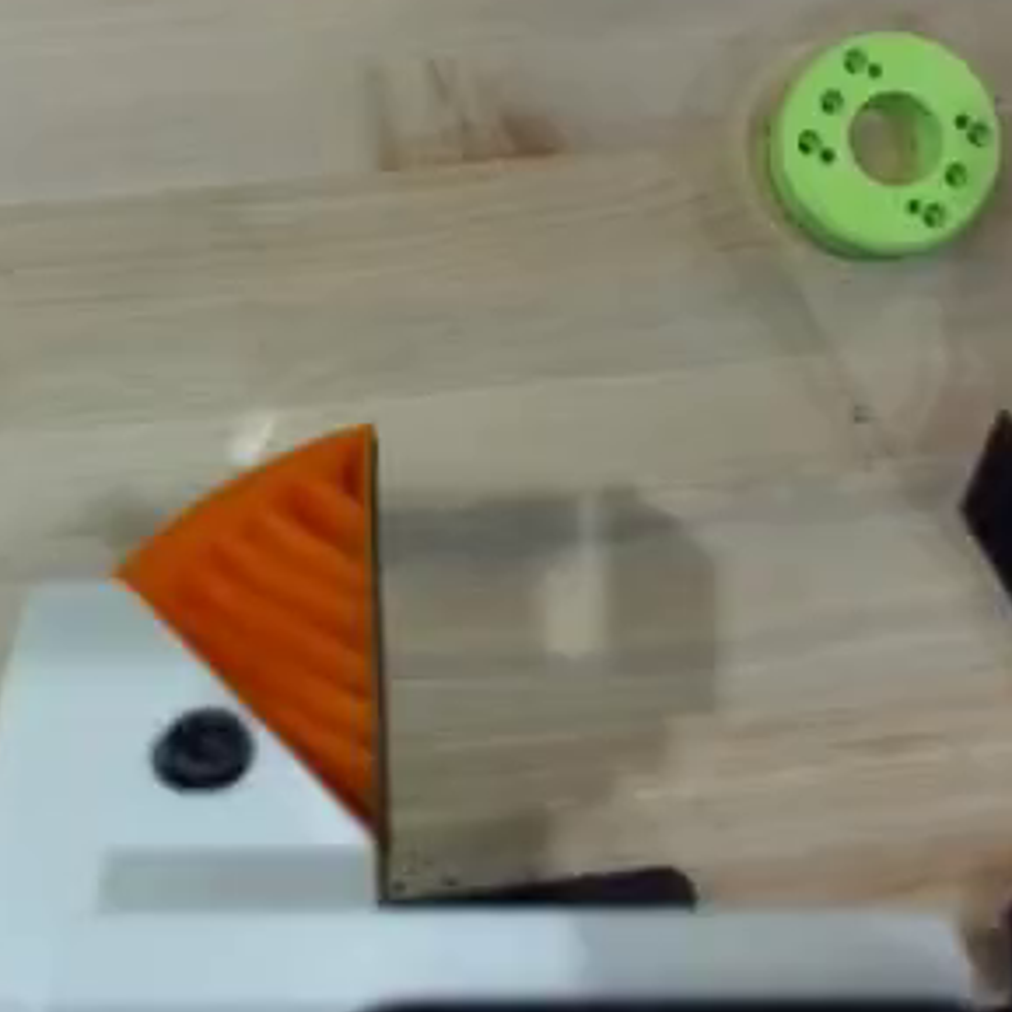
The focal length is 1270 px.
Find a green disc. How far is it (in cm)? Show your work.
Location: (887, 78)
Endpoints: (768, 145), (999, 145)
Size in the image = 999 - 768 = 231 px
True size: about 9.4 cm
Distance from the camera = focal length * true size / size in the image = 1270 * 9.4 / 231 = 51.7 cm
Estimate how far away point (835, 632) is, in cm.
51.0
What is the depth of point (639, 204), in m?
0.520
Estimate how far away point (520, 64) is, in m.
0.521
